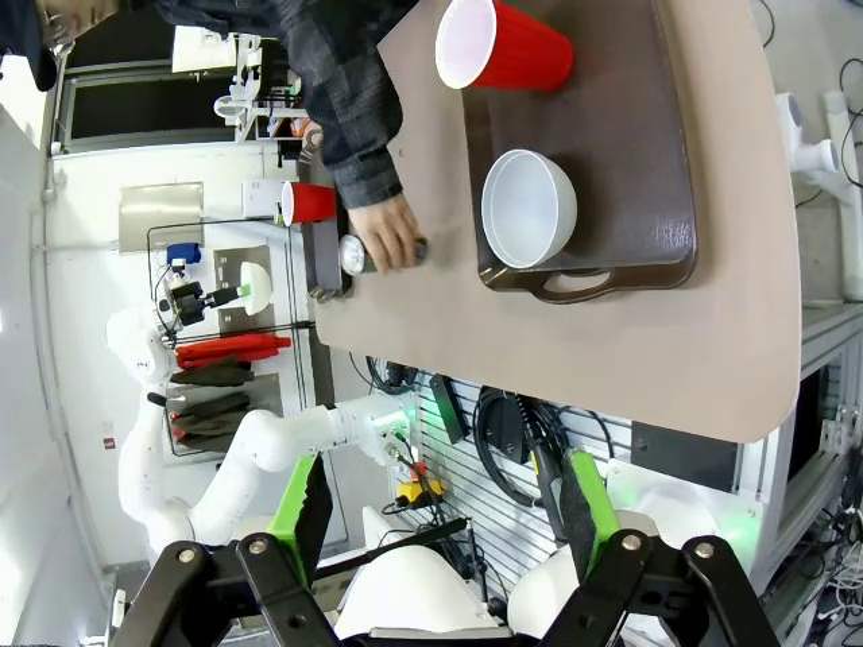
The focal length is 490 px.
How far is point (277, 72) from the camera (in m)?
2.88
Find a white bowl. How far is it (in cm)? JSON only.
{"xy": [529, 208], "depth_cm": 48.7}
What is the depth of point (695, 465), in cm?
50.8
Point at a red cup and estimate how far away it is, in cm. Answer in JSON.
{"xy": [502, 45], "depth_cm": 35.5}
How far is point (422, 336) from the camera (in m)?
0.77
